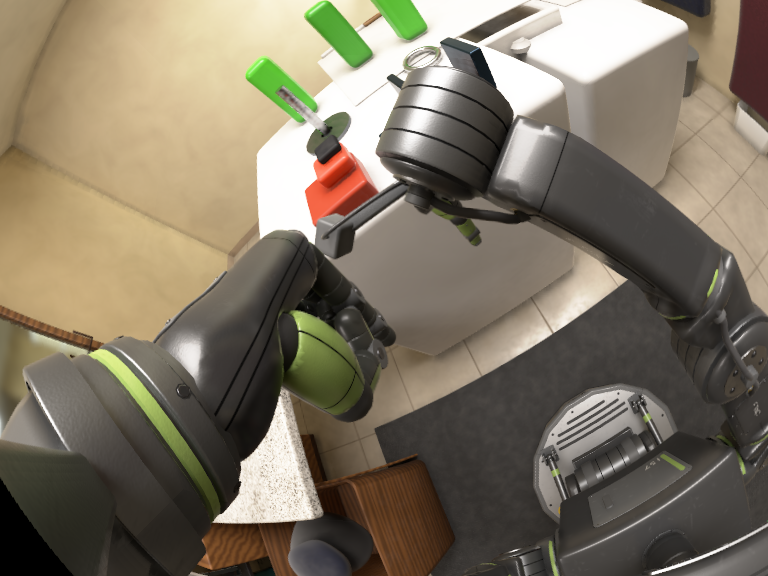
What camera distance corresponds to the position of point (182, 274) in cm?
213.3

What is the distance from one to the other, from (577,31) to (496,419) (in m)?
1.403

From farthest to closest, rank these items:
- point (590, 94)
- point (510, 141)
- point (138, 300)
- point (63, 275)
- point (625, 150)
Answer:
point (138, 300) → point (63, 275) → point (625, 150) → point (590, 94) → point (510, 141)

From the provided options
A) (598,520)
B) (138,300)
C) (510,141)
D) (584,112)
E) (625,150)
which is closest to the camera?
(510,141)

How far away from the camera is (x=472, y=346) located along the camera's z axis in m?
1.274

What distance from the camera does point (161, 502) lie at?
0.034m

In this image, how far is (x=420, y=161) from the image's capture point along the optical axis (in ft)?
0.418

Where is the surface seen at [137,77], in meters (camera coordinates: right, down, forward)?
(-1.673, -1.429, 1.151)

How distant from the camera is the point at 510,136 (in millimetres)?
129

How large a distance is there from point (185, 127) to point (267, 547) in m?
2.604

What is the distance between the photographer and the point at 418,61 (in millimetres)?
622

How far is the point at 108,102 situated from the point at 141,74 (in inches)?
13.28

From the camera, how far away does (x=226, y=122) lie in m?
1.757

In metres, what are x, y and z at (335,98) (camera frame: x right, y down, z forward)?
(-0.150, -0.586, 0.784)

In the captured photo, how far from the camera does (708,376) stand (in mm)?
121

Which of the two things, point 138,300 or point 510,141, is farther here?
point 138,300

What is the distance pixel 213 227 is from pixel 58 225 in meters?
1.479

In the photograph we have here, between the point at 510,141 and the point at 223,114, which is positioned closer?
the point at 510,141

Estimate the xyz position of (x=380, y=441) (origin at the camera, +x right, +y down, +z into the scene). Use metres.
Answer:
(-0.017, 0.755, 1.332)

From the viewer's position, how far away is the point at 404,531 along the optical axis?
30.70 inches

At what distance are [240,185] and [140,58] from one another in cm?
139.6

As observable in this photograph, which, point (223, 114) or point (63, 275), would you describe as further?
point (223, 114)

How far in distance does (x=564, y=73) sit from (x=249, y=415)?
2.820 feet
